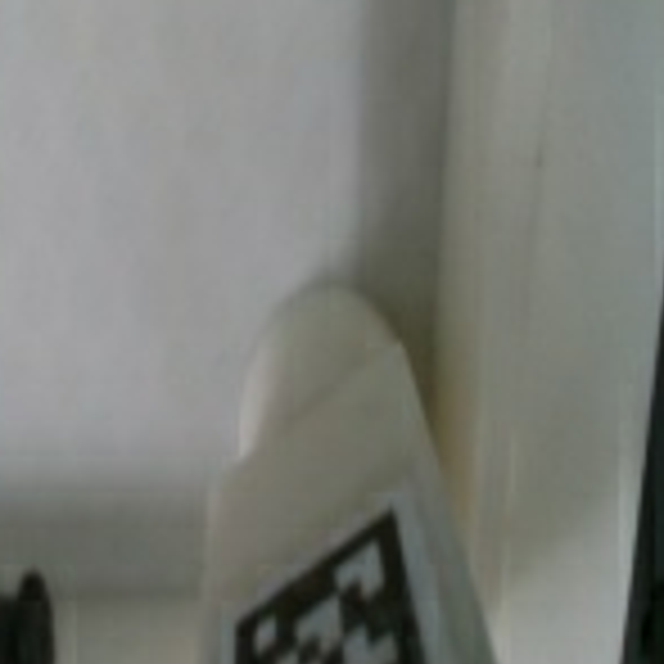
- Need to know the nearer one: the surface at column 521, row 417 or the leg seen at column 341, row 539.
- The leg seen at column 341, row 539 is in front.
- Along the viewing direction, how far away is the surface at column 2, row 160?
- Around 11.6 cm.
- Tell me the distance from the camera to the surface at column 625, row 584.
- 11.5 cm.
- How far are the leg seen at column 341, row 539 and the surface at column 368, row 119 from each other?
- Straight line: 5.0 cm.
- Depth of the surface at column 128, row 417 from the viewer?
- I'd say 12.6 cm.
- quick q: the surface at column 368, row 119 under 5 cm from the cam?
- No.
